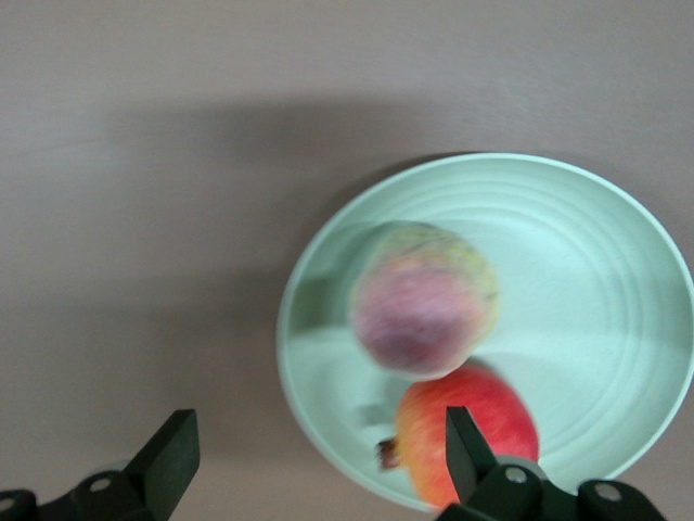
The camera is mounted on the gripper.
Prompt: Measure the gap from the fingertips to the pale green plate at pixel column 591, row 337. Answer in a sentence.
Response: The gap between the jaw tips and the pale green plate is about 17.7 cm.

